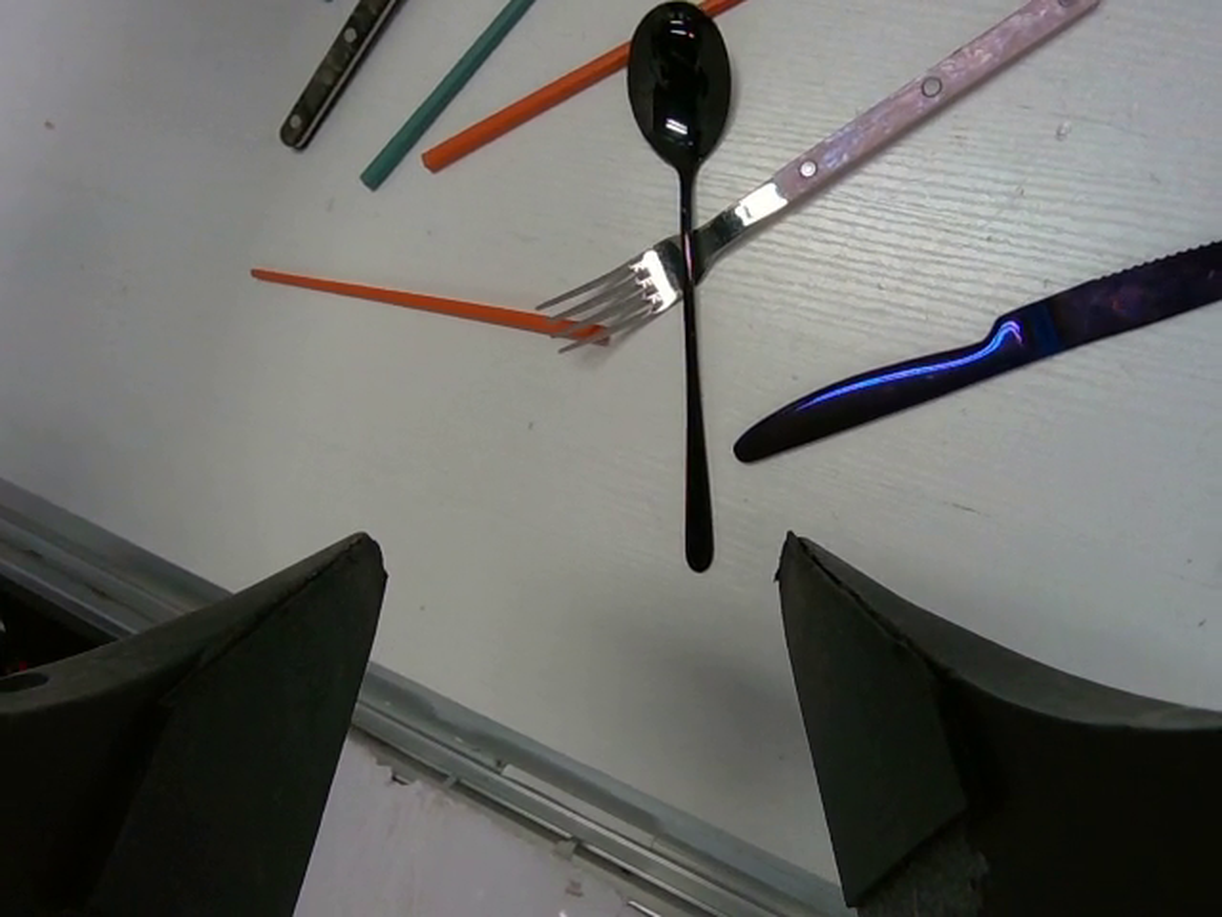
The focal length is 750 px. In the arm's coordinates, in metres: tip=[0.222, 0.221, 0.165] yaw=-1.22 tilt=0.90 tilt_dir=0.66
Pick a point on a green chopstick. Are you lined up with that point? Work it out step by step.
Green chopstick: at (430, 109)
Going straight down, the gripper lands at: (739, 496)
Gap right in the picture ≈ -0.132 m
Gap up in the picture ≈ 0.162 m
Picture right, in the arm's axes = (cos(yaw), sin(yaw)) = (cos(-1.22), sin(-1.22)) = (0.344, -0.939)
Picture up, in the arm's axes = (-sin(yaw), cos(yaw)) = (0.939, 0.344)
Move = gap right × picture right + gap up × picture up = -0.132 × (0.344, -0.939) + 0.162 × (0.939, 0.344) = (0.107, 0.180) m
Target = tip + move = (0.222, 0.221) + (0.107, 0.180) = (0.329, 0.401) m
Distance to move = √(0.107² + 0.180²) = 0.209 m
Lined up (within 0.02 m)? 0.209 ≥ 0.02, so no
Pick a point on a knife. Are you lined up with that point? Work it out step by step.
Knife: at (1156, 291)
Going straight down, the gripper lands at: (739, 496)
Gap right in the picture ≈ 0.134 m
Gap up in the picture ≈ 0.070 m
Picture right, in the arm's axes = (cos(yaw), sin(yaw)) = (cos(-1.22), sin(-1.22)) = (0.344, -0.939)
Picture up, in the arm's axes = (-sin(yaw), cos(yaw)) = (0.939, 0.344)
Move = gap right × picture right + gap up × picture up = 0.134 × (0.344, -0.939) + 0.070 × (0.939, 0.344) = (0.112, -0.102) m
Target = tip + move = (0.222, 0.221) + (0.112, -0.102) = (0.334, 0.119) m
Distance to move = √(0.112² + (-0.102)²) = 0.151 m
Lined up (within 0.02 m)? 0.151 ≥ 0.02, so no
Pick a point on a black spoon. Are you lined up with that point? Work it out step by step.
Black spoon: at (676, 62)
Going straight down, the gripper lands at: (739, 496)
Gap right in the picture ≈ -0.018 m
Gap up in the picture ≈ 0.157 m
Picture right, in the arm's axes = (cos(yaw), sin(yaw)) = (cos(-1.22), sin(-1.22)) = (0.344, -0.939)
Picture up, in the arm's axes = (-sin(yaw), cos(yaw)) = (0.939, 0.344)
Move = gap right × picture right + gap up × picture up = -0.018 × (0.344, -0.939) + 0.157 × (0.939, 0.344) = (0.141, 0.071) m
Target = tip + move = (0.222, 0.221) + (0.141, 0.071) = (0.363, 0.292) m
Distance to move = √(0.141² + 0.071²) = 0.158 m
Lined up (within 0.02 m)? 0.158 ≥ 0.02, so no
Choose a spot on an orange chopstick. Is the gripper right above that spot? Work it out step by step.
Orange chopstick: at (600, 67)
Going straight down, the gripper lands at: (739, 496)
Gap right in the picture ≈ -0.055 m
Gap up in the picture ≈ 0.168 m
Picture right, in the arm's axes = (cos(yaw), sin(yaw)) = (cos(-1.22), sin(-1.22)) = (0.344, -0.939)
Picture up, in the arm's axes = (-sin(yaw), cos(yaw)) = (0.939, 0.344)
Move = gap right × picture right + gap up × picture up = -0.055 × (0.344, -0.939) + 0.168 × (0.939, 0.344) = (0.139, 0.109) m
Target = tip + move = (0.222, 0.221) + (0.139, 0.109) = (0.361, 0.330) m
Distance to move = √(0.139² + 0.109²) = 0.177 m
Lined up (within 0.02 m)? 0.177 ≥ 0.02, so no
